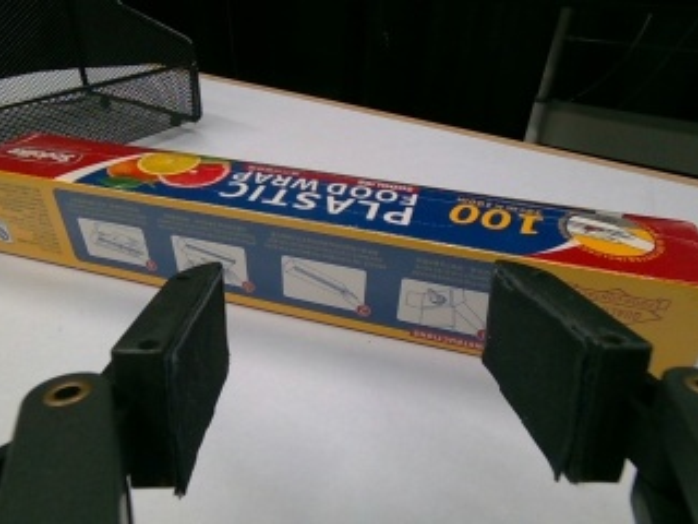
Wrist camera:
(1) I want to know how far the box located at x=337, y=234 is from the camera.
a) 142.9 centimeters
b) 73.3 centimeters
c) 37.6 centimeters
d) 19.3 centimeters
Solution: d
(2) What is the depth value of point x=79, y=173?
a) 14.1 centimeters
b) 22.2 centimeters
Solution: b
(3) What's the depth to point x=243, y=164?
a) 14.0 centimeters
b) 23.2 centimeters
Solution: b
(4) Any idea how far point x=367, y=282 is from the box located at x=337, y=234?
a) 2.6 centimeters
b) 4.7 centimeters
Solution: a
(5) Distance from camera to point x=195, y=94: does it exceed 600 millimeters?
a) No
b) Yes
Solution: a
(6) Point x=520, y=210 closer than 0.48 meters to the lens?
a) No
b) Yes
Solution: b
